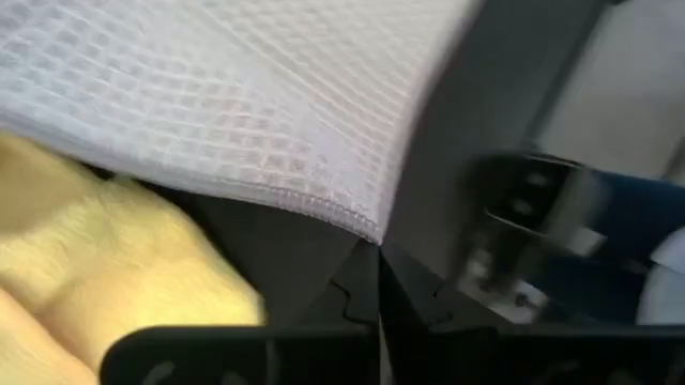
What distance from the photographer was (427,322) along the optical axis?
0.196 feet

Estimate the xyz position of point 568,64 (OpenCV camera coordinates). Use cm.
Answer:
(14.0, -8.3, 21.5)

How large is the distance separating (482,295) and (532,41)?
0.158m

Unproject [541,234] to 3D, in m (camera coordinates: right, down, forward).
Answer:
(0.106, 0.021, 0.187)

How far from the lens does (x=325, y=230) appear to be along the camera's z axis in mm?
187

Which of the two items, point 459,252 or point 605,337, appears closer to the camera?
point 605,337

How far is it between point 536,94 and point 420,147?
0.287 feet

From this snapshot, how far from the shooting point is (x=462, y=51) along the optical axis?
0.635 ft

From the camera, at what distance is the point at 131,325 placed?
146 mm

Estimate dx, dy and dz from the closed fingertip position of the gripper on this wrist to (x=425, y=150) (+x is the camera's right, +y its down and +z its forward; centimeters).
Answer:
(3.5, -4.5, 8.6)

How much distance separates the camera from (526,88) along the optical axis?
0.691ft

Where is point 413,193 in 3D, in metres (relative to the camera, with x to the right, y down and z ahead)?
(0.039, -0.002, 0.198)

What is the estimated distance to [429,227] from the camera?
0.675 feet

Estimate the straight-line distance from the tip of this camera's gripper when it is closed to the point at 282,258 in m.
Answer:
0.087

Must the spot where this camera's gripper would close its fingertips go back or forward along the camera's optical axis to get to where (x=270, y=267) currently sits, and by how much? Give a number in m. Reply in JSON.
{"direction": "forward", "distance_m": 0.073}

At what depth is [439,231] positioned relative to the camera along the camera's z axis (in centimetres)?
20.9

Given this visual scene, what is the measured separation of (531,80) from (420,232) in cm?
11.6

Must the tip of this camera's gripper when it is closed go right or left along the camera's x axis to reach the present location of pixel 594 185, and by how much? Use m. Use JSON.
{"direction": "right", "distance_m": 0.120}

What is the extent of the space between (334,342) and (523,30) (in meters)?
0.229

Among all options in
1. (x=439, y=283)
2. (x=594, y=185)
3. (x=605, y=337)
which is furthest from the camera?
(x=594, y=185)

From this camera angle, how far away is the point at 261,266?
181mm

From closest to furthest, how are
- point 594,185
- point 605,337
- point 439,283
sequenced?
point 605,337
point 439,283
point 594,185

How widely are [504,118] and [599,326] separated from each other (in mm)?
197

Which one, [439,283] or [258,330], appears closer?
[258,330]

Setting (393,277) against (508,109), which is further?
(508,109)

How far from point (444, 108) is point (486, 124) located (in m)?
0.031

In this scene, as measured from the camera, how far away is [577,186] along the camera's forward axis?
0.180 m
